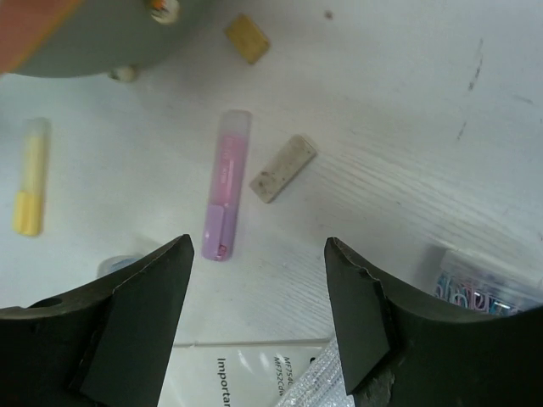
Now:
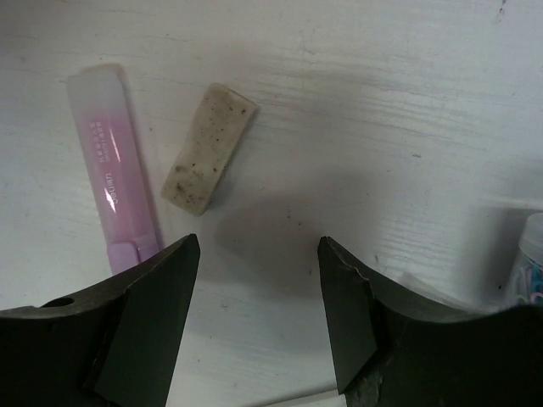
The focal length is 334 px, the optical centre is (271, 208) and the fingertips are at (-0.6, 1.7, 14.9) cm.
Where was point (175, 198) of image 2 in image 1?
[256, 189]
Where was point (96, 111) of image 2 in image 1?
[231, 131]
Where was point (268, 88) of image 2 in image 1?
[325, 145]
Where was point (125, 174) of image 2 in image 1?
[234, 168]
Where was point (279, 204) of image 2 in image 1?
[313, 210]
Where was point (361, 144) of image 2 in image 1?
[368, 188]
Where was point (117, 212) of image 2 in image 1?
[221, 187]
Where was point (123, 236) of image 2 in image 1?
[219, 202]
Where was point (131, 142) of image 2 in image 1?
[242, 153]
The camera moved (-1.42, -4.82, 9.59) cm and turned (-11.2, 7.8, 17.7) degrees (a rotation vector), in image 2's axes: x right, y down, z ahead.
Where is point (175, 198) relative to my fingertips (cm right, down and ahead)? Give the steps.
In image 1: (256, 189)
Lens distortion: small
With the camera's turn undone = (256, 189) rotated by (11.2, -7.8, -17.7) degrees = (194, 135)
Parallax in y = 135 - 198 = -63 px
Pixels from centre = 135 - 208 = -73 px
Depth = (focal length × move down - pixels from centre × move ahead) / parallax = (334 × (-4.82) - (-73) × 9.59) / (-63) = (-1609.88 - (-700.07)) / (-63) = -909.81 / (-63) = 14.4 cm
Right of the camera = (x - centre x) × depth / focal length = (175 - 271) × 14.4 / 334 = -4.1 cm
Down from the camera = (y - centre y) × depth / focal length = (198 - 208) × 14.4 / 334 = -0.4 cm
Offset = (right, down, depth) - fingertips = (-4.1, -0.4, 14.4) - (-0.6, 1.7, 14.9) = (-3.5, -2.1, -0.5) cm
Between the fingers? maybe
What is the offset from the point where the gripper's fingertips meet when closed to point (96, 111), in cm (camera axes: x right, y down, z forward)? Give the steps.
In image 1: (231, 131)
Lens distortion: small
With the camera's turn undone = (231, 131) rotated by (11.2, -7.8, -17.7) degrees = (146, 81)
Parallax in x = 146 - 96 = 50 px
Pixels from centre = 146 - 271 = -125 px
Depth = (focal length × move right - pixels from centre × move ahead) / parallax = (334 × (-1.42) - (-125) × 9.59) / 50 = (-474.28 - (-1198.75)) / 50 = 724.47 / 50 = 14.5 cm
Right of the camera = (x - centre x) × depth / focal length = (96 - 271) × 14.5 / 334 = -7.6 cm
Down from the camera = (y - centre y) × depth / focal length = (111 - 208) × 14.5 / 334 = -4.2 cm
Offset = (right, down, depth) - fingertips = (-7.6, -4.2, 14.5) - (-0.6, 1.7, 14.9) = (-7.0, -5.9, -0.4) cm
Between the fingers? no
